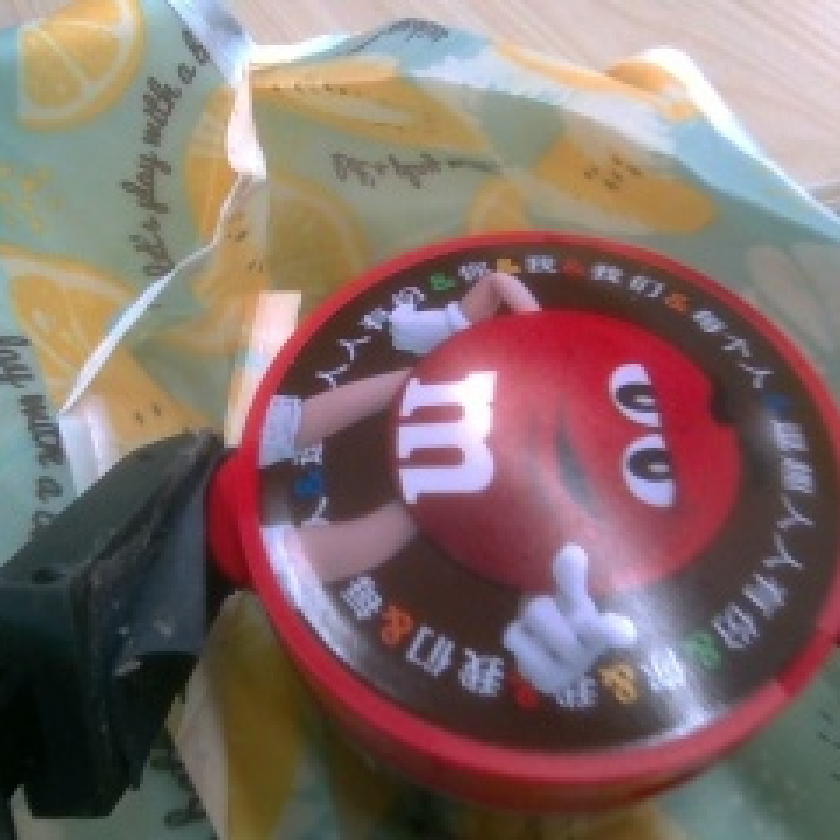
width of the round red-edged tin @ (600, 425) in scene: 5.3 cm
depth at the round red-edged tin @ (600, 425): 6.7 cm
